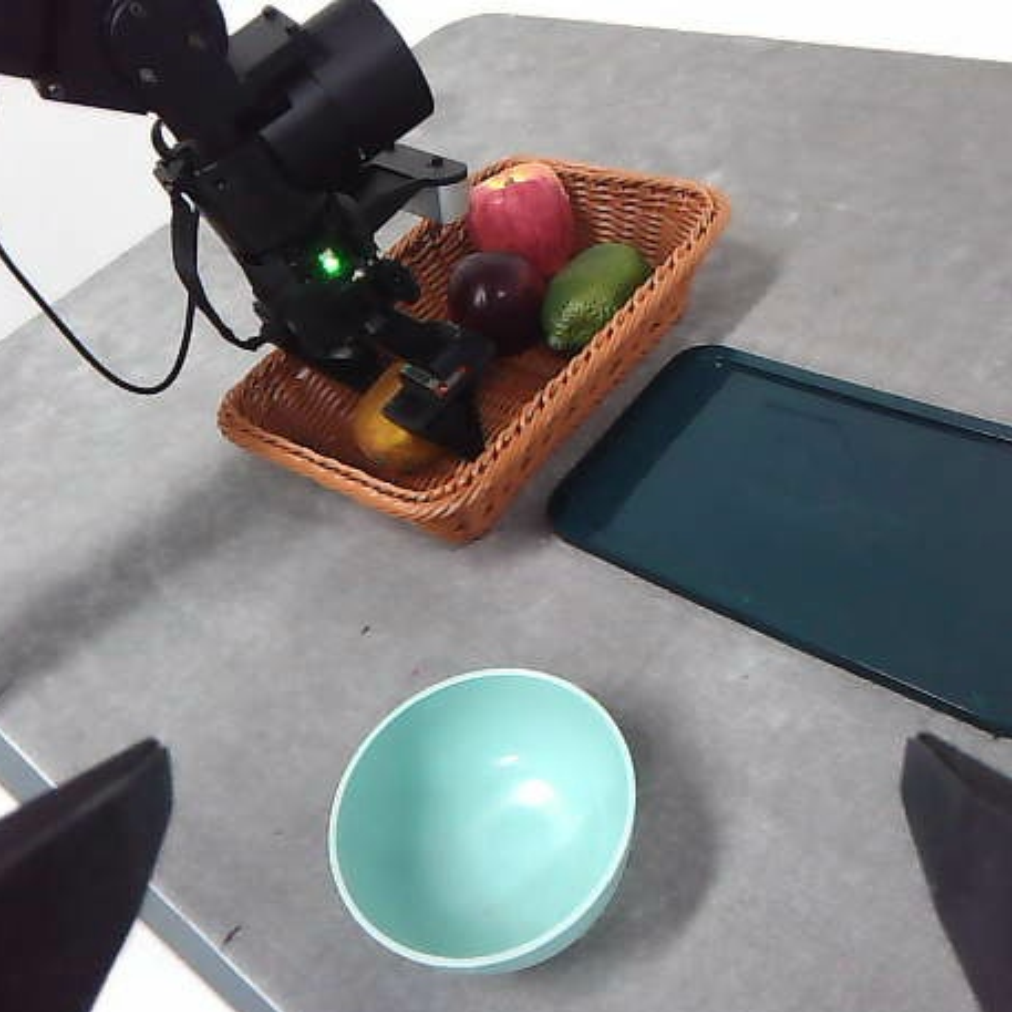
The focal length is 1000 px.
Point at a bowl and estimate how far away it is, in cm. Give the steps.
Location: (479, 820)
Opposite edges: (482, 672), (482, 973)
Size in the image = 973 - 672 = 301 px
True size: about 12.0 cm
Distance = focal length * true size / size in the image = 1000 * 12.0 / 301 = 39.9 cm
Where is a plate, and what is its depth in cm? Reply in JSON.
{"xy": [862, 534], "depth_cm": 48.3}
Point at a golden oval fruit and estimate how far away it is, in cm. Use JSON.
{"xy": [377, 426], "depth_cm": 54.1}
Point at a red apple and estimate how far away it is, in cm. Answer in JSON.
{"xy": [519, 213], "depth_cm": 61.3}
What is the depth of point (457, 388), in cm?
50.5
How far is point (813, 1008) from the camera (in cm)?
35.8
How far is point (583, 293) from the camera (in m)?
0.57
